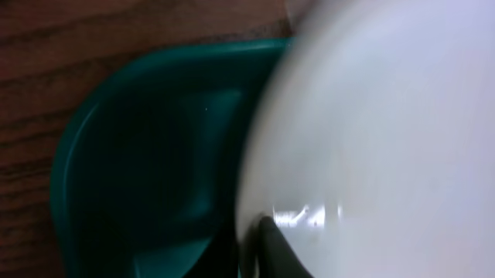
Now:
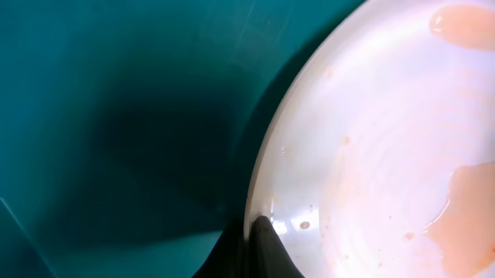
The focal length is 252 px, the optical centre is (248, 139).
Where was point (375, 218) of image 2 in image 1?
out of view
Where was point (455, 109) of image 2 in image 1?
out of view
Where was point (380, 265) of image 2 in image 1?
out of view
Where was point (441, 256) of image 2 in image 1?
out of view
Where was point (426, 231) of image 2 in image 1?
out of view
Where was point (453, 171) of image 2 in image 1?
out of view
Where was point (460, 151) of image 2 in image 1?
out of view
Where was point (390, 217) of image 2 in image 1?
out of view
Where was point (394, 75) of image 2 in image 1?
out of view
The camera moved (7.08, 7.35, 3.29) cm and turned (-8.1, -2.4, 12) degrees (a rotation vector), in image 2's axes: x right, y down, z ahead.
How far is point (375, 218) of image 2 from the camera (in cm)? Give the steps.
Same point in image 1: out of view, so can't triangulate
Depth ≈ 11.1 cm
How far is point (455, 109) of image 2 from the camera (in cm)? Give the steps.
Same point in image 1: out of view, so can't triangulate
Depth ≈ 10.7 cm
